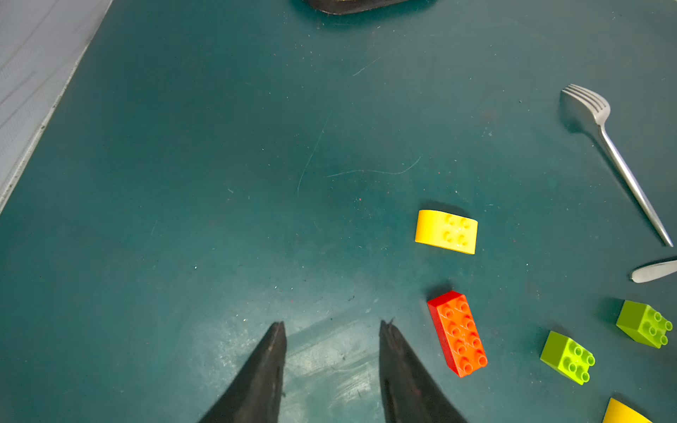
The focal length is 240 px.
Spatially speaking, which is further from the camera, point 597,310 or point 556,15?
point 556,15

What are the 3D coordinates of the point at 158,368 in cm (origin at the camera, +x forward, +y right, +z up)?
(20.1, -14.9, -13.0)

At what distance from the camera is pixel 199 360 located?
20.6 centimetres

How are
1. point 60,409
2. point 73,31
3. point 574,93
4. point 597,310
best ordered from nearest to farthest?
point 60,409, point 73,31, point 597,310, point 574,93

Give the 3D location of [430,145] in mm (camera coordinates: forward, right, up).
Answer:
(262, 105, 61)

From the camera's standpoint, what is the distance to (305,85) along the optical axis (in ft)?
0.818

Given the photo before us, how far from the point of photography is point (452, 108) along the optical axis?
0.893 ft

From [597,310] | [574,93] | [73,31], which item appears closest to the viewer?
[73,31]

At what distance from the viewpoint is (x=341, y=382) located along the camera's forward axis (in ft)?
0.724

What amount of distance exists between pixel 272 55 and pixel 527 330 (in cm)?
38.5

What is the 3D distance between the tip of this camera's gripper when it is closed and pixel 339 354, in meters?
0.152

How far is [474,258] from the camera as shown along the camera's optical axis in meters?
0.255

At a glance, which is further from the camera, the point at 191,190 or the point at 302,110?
the point at 302,110

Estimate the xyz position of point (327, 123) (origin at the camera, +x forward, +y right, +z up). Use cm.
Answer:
(24.8, -0.8, 7.9)

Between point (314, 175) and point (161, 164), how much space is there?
142 mm

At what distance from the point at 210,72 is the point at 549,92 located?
0.397 metres

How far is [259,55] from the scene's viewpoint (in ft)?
0.806

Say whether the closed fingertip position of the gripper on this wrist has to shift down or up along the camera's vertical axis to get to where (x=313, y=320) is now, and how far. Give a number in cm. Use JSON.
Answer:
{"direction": "down", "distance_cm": 5.2}

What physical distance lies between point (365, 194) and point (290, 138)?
3.65 inches

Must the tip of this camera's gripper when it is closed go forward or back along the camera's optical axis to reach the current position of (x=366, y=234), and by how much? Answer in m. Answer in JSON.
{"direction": "forward", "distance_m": 0.145}

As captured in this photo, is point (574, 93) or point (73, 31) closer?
point (73, 31)

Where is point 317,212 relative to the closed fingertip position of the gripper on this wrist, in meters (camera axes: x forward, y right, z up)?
(0.141, -0.017, 0.043)

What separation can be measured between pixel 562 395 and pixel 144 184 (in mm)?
465

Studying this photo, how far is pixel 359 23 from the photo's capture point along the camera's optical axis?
0.267 metres

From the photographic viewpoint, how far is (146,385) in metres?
0.198

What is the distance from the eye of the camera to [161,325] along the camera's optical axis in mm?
205

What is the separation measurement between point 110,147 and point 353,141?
22.6cm
